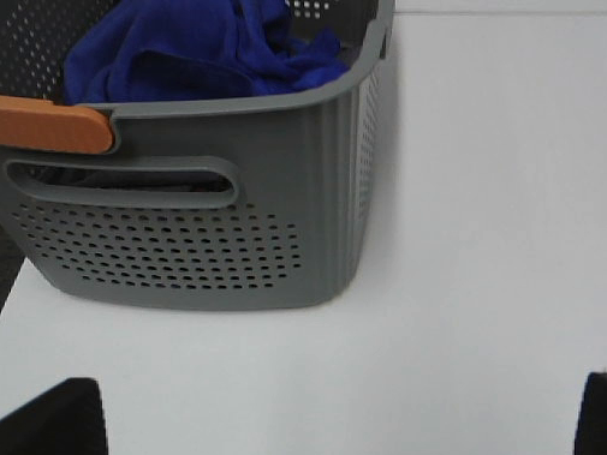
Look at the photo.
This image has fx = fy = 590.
> Point to the grey basket, then give the depth in cm.
column 200, row 228, 34.4 centimetres
> Can the camera see the orange handle right now?
yes
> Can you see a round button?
no
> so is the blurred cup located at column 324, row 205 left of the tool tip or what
no blurred cup in view
